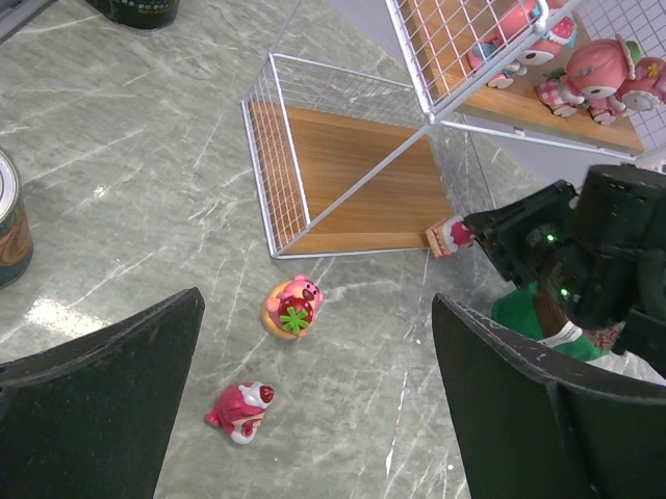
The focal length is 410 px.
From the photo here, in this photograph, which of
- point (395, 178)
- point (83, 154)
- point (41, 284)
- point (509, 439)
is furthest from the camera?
point (395, 178)

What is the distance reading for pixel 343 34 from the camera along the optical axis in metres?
0.63

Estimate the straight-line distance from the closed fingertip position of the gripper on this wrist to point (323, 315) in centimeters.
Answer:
29.3

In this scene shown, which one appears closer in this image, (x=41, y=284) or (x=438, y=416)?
(x=41, y=284)

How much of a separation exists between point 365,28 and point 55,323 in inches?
24.02

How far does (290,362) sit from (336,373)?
0.05 meters

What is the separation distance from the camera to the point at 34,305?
0.31 meters

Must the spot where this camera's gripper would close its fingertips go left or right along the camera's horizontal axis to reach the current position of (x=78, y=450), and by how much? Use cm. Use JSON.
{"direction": "left", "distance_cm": 4.3}

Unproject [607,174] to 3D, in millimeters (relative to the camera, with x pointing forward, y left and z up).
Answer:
(283, -193, 55)

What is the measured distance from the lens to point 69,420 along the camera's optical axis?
2.98 inches

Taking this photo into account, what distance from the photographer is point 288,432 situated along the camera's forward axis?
37.6cm

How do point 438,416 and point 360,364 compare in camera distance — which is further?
point 438,416

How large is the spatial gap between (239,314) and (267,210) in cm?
11.6

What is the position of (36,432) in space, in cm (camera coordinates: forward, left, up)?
(6.7, 4.9, -3.0)

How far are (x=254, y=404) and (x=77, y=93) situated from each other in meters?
0.33

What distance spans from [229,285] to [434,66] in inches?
10.37

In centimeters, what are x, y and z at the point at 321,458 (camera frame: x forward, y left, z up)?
(38.3, 1.0, -19.6)

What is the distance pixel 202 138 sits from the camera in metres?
0.43

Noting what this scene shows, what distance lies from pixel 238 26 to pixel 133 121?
214mm

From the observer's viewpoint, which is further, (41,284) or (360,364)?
(360,364)

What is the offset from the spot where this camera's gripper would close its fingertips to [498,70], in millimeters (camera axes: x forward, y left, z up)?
(54, -90, 109)

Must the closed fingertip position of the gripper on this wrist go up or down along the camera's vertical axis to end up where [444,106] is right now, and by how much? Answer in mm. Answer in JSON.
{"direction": "up", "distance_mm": 102}

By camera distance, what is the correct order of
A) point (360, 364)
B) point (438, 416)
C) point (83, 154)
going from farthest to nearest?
point (438, 416) > point (360, 364) > point (83, 154)

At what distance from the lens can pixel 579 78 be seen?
11.11 inches

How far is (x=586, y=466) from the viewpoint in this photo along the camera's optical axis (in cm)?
6.2

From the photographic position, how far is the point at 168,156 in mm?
406

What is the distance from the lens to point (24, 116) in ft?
1.15
